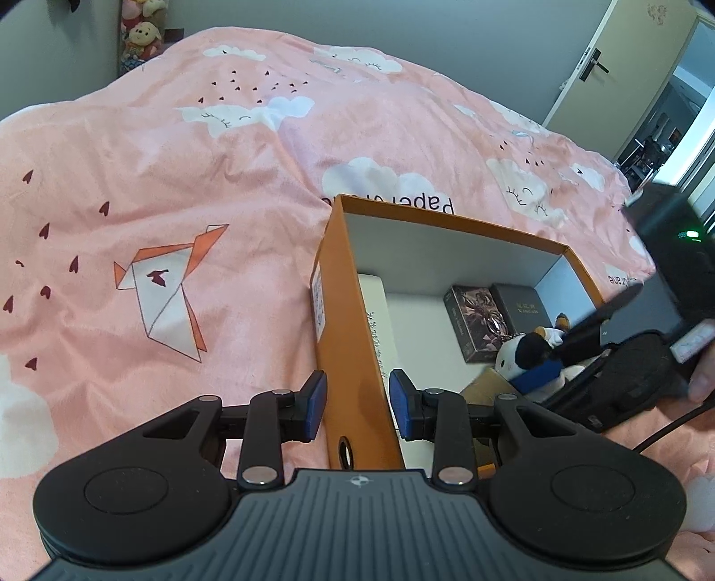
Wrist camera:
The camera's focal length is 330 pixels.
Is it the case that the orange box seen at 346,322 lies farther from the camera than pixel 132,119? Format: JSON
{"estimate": false}

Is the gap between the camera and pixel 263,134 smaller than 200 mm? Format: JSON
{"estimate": false}

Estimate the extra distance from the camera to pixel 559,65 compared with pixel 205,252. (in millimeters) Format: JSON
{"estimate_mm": 1088}

